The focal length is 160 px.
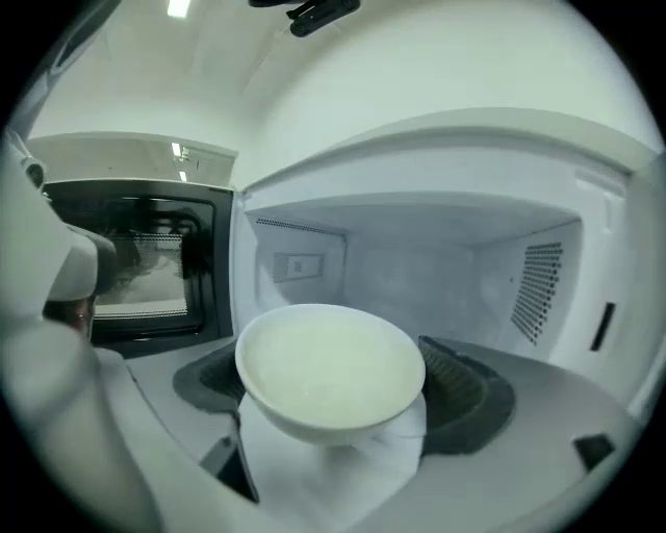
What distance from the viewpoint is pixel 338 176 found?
0.272 ft

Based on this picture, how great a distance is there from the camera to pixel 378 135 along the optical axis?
0.063 m

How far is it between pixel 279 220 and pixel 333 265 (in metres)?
0.182

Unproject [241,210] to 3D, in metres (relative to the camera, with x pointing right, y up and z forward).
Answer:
(-0.115, 0.069, 0.175)

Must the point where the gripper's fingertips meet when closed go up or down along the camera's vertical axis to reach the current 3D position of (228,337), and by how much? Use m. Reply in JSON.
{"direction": "down", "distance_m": 0.055}

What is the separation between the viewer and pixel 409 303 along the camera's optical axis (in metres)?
0.299

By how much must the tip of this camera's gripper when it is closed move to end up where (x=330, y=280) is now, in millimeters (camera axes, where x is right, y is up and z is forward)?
(-1, 18, 262)

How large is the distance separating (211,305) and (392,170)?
0.798 feet

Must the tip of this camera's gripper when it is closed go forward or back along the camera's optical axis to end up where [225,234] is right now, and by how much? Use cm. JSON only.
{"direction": "forward", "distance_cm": 6.7}

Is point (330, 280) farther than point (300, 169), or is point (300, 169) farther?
point (330, 280)

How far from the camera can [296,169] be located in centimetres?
10.6

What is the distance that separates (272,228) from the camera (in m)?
0.214

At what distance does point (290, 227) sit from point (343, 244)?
155 millimetres

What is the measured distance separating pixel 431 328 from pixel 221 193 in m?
0.403

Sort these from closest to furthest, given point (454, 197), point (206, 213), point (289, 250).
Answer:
point (454, 197), point (206, 213), point (289, 250)

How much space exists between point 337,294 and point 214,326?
26.8cm

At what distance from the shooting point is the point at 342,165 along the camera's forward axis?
0.261ft

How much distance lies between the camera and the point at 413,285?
0.960 ft

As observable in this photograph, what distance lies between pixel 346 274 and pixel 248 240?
0.252 metres

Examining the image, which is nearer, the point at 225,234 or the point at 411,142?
the point at 411,142

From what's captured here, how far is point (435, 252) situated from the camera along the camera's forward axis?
26.1 cm

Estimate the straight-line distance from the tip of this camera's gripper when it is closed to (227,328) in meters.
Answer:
0.177

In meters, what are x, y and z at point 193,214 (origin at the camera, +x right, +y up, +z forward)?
(-0.164, 0.059, 0.142)

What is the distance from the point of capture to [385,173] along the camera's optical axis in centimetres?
6.6

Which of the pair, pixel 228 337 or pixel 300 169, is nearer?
pixel 300 169

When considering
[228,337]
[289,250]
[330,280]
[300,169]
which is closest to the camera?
[300,169]

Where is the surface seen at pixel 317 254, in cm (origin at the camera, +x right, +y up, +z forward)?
(-3.4, 2.4, 33.6)
